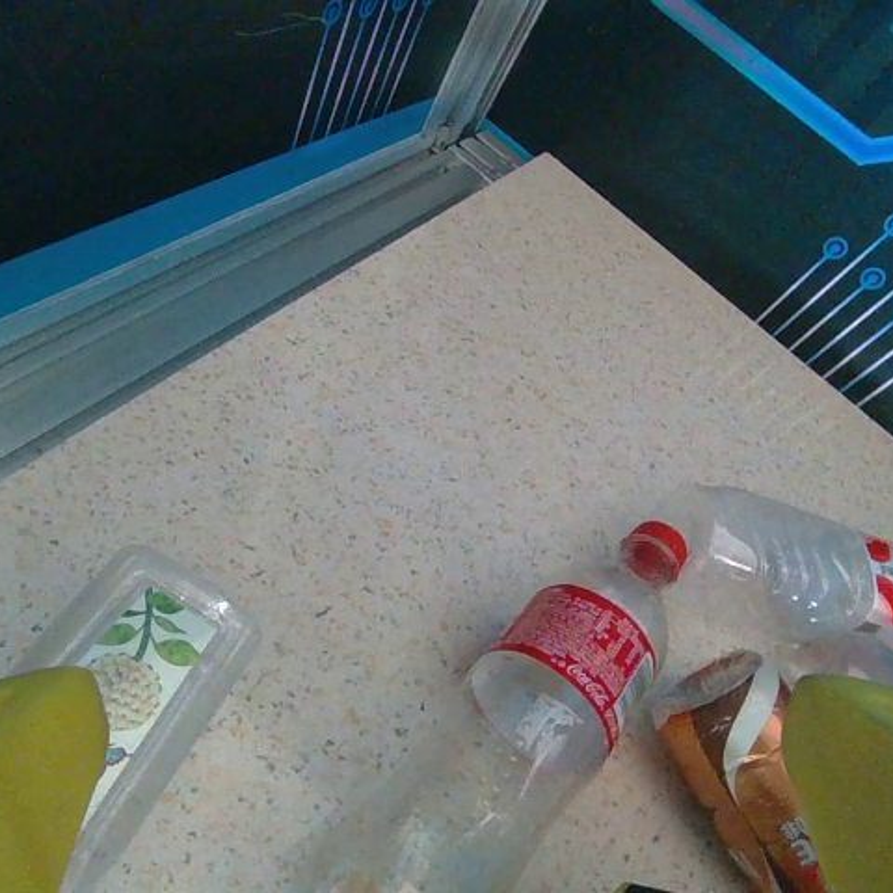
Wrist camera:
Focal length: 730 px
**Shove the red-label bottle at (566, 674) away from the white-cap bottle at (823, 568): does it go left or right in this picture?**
left

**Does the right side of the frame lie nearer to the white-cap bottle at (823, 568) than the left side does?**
yes

